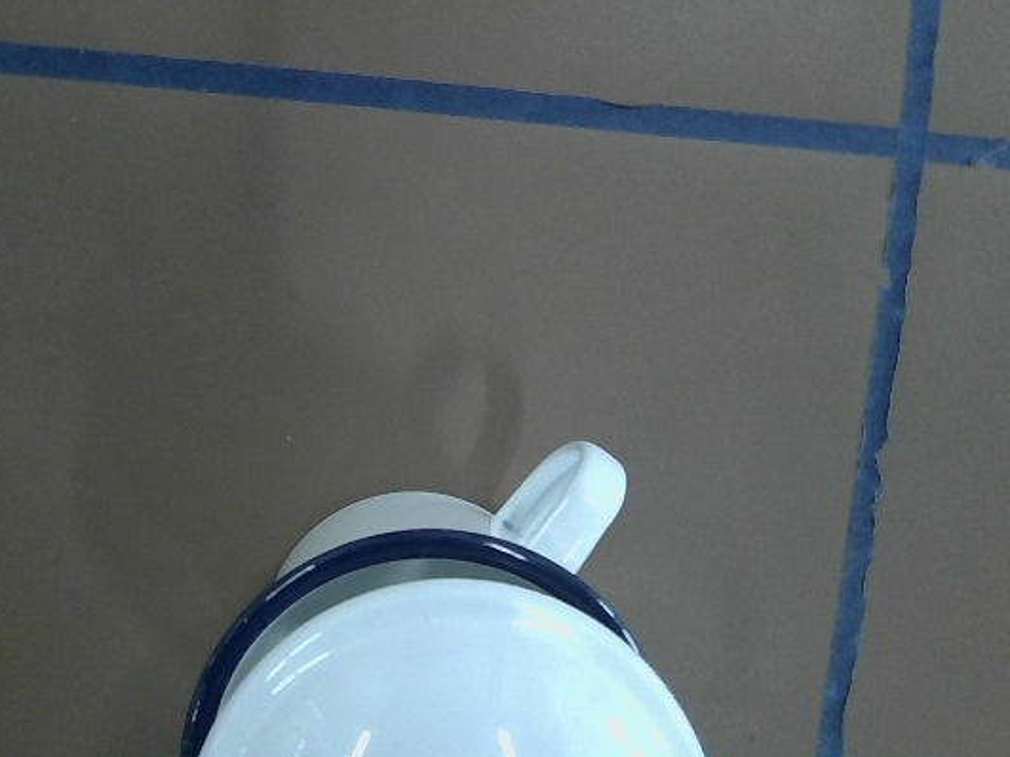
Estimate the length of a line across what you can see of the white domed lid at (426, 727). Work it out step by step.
True size ≈ 9.5 cm
Endpoints: (212, 727), (689, 727)
Size in pixels = 689 − 212 = 477 px
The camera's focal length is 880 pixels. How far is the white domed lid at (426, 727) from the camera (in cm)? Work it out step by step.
Distance = focal length × true size / size in pixels = 880 × 9.5 / 477 = 17.5 cm
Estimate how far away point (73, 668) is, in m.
0.298
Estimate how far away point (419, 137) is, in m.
0.284
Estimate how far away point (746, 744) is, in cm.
30.5
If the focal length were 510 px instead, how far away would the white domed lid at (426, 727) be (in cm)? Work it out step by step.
Distance = focal length × true size / size in pixels = 510 × 9.5 / 477 = 10.2 cm
